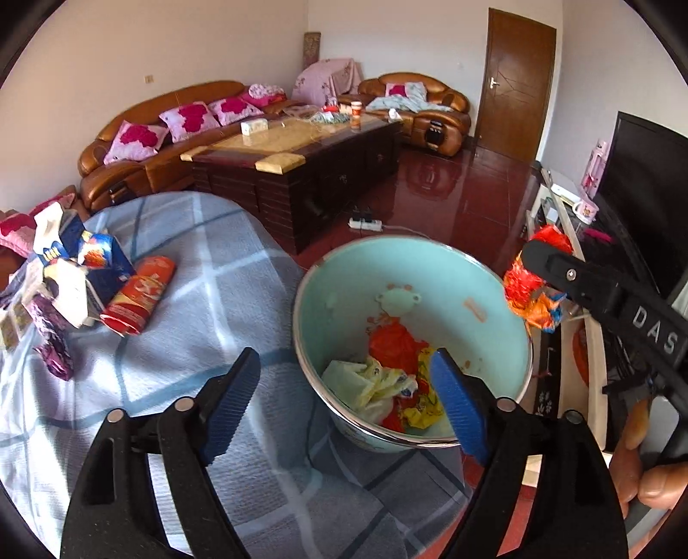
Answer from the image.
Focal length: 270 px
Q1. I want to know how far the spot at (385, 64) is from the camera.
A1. 2698 millimetres

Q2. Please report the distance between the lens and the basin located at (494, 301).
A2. 254 millimetres

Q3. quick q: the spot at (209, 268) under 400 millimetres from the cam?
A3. yes

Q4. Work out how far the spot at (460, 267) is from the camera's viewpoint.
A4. 284 millimetres

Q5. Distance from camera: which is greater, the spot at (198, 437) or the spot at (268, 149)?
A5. the spot at (268, 149)

